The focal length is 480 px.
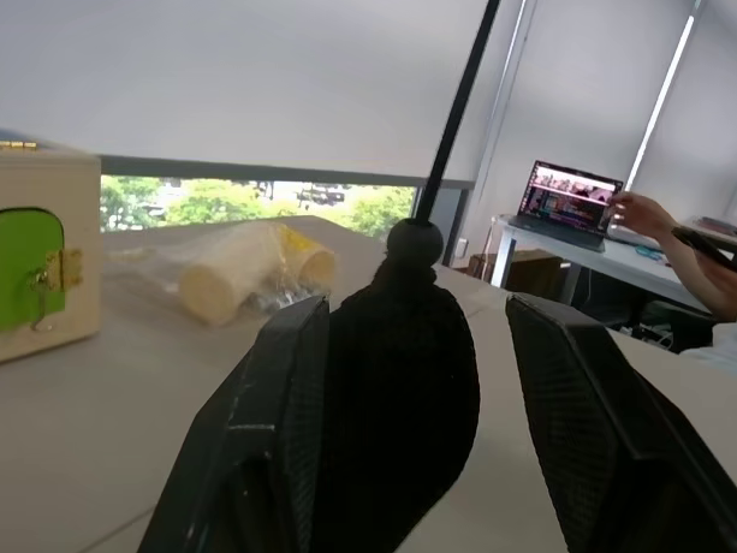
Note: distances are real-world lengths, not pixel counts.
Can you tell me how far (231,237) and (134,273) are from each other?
0.088 metres

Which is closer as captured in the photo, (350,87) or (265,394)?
(265,394)

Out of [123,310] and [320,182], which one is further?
[320,182]

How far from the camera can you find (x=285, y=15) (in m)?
0.800

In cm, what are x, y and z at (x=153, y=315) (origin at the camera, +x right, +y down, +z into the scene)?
(-18.1, 3.3, 39.8)

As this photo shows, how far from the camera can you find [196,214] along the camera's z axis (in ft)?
2.753

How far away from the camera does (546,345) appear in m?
0.082

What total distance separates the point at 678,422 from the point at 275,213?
94.4cm

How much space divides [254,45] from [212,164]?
0.209 metres

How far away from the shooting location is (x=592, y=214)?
1.417m

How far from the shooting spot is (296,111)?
89.1 centimetres

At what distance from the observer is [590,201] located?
1413mm

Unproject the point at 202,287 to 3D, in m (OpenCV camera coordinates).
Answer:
(-0.132, 0.009, 0.379)

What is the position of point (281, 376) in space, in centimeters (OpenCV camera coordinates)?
(-1.2, 1.4, 6.7)

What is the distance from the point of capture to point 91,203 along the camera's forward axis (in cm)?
30.3

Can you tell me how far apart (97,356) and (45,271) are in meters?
0.071

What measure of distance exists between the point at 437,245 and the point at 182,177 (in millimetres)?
757

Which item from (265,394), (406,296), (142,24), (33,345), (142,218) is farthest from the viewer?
(142,218)

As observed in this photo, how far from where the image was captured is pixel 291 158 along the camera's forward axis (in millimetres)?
927

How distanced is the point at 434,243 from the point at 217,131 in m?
0.772

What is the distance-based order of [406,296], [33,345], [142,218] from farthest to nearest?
[142,218] > [33,345] > [406,296]

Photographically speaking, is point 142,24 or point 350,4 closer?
point 142,24

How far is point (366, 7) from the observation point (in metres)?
0.917
